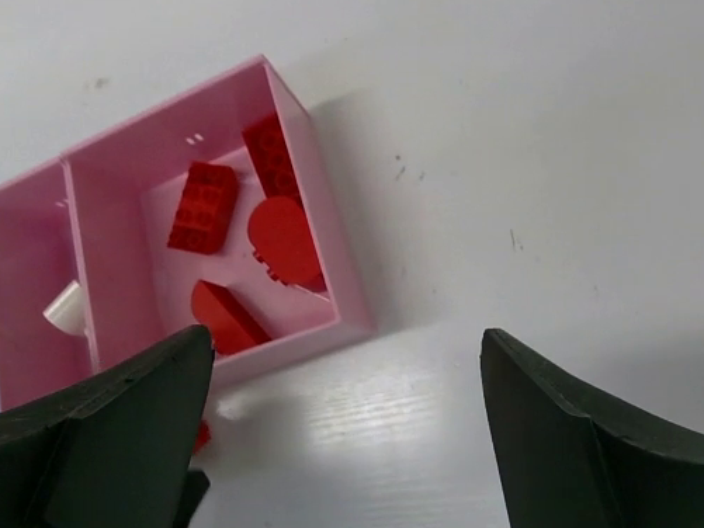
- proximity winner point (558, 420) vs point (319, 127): point (558, 420)
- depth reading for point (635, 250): 308 mm
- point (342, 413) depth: 340 mm
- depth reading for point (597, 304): 308 mm
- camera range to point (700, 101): 313 mm
